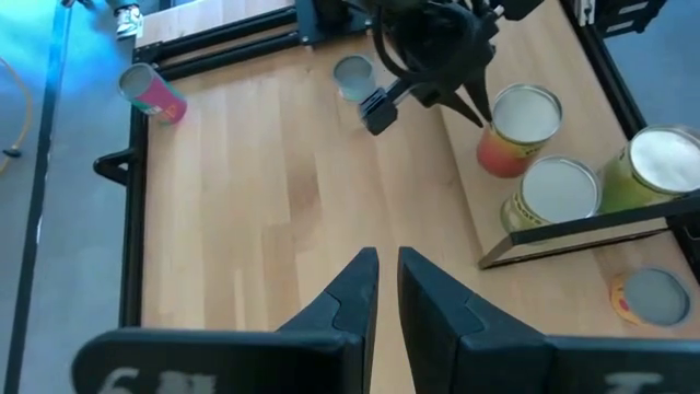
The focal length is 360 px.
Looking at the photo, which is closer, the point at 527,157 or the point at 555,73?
the point at 527,157

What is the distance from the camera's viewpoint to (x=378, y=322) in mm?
450

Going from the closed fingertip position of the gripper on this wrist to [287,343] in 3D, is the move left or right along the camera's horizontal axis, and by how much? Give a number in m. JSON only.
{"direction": "left", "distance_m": 0.017}

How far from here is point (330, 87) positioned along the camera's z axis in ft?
1.883

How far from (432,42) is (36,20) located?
9.185ft

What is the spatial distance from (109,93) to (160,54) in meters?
1.454

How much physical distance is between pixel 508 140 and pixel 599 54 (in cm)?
29.3

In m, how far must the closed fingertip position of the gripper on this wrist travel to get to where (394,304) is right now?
0.365

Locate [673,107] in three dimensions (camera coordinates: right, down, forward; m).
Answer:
(1.114, -0.322, 1.219)

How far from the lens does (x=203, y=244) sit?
52.5 centimetres

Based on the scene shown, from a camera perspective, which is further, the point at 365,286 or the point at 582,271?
the point at 582,271

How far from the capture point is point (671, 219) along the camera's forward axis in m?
0.400

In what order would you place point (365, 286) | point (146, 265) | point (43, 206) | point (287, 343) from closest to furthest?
point (287, 343) < point (365, 286) < point (146, 265) < point (43, 206)

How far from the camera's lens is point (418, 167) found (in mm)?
505

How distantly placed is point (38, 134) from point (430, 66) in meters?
2.254

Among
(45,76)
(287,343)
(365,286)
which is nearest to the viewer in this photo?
(287,343)

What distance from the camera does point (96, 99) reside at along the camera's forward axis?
1.785 metres

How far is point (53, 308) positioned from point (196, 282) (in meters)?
1.433

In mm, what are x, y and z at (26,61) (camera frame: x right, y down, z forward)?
(-1837, -780, 1976)

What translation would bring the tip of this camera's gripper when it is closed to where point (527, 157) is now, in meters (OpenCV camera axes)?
(0.177, -0.066, 0.268)

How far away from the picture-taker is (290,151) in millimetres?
549

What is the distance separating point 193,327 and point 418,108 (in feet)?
1.482

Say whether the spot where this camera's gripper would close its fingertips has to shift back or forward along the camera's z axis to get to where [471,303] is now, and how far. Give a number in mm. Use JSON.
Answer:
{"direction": "back", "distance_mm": 41}

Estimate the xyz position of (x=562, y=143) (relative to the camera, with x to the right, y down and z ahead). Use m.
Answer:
(0.261, -0.070, 0.437)

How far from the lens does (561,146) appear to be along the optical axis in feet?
1.432

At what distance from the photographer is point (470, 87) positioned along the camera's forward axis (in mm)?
333
